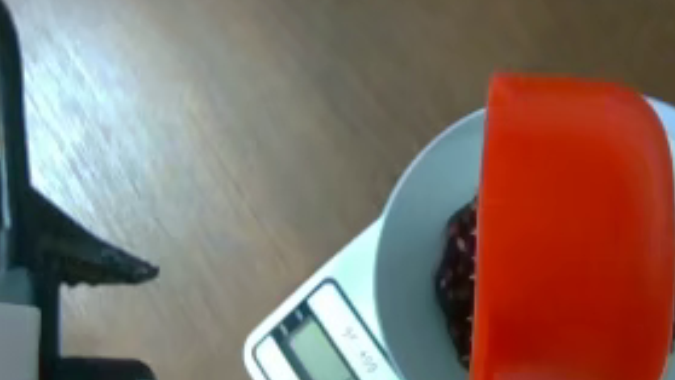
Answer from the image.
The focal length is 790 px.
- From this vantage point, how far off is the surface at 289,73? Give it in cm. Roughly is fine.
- The camera is 40 cm from the surface at 289,73.
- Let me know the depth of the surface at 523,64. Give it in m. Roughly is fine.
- The depth is 0.35 m.
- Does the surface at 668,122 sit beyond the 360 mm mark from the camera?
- no
